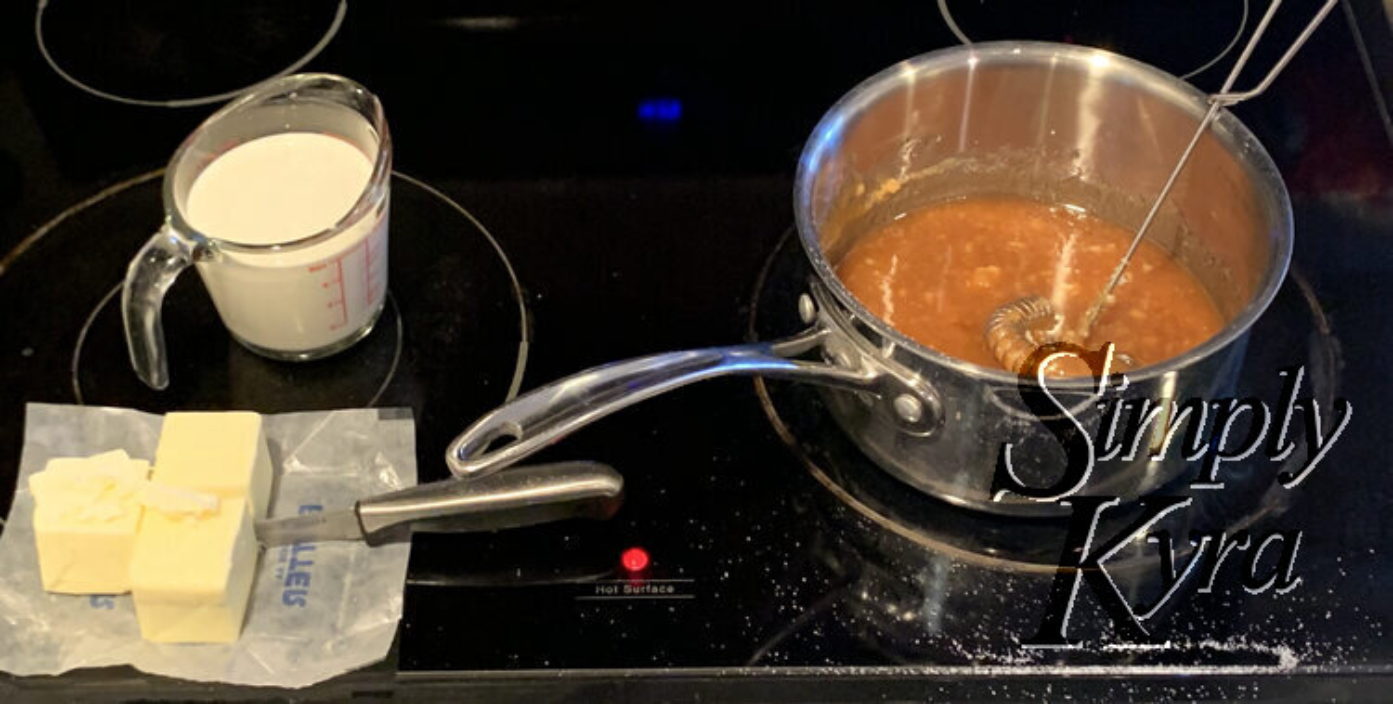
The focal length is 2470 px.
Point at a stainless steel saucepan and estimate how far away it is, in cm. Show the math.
Position in the image: (966, 155)
Edges: (454, 467), (1256, 147)
Size in the image = √((1256 − 454)² + (467 − 147)²) = 863 px
Actual size ≈ 33.2 cm
Distance = focal length × actual size / size in the image = 2470 × 33.2 / 863 = 95.0 cm
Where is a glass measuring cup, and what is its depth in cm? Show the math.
Position in the image: (270, 275)
Edges: (162, 387), (366, 90)
Size in the image = √((366 − 162)² + (387 − 90)²) = 360 px
Actual size ≈ 13.8 cm
Distance = focal length × actual size / size in the image = 2470 × 13.8 / 360 = 94.7 cm
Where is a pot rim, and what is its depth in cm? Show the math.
Position in the image: (1076, 56)
Edges: (801, 156), (1291, 220)
Size in the image = √((1291 − 801)² + (220 − 156)²) = 494 px
Actual size ≈ 18.9 cm
Distance = focal length × actual size / size in the image = 2470 × 18.9 / 494 = 94.5 cm
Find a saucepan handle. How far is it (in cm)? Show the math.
Position in the image: (669, 376)
Edges: (450, 446), (922, 383)
Size in the image = √((922 − 450)² + (446 − 383)²) = 476 px
Actual size ≈ 17.2 cm
Distance = focal length × actual size / size in the image = 2470 × 17.2 / 476 = 89.3 cm
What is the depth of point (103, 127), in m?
1.043
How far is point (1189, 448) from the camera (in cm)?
91.9
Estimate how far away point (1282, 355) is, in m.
0.970
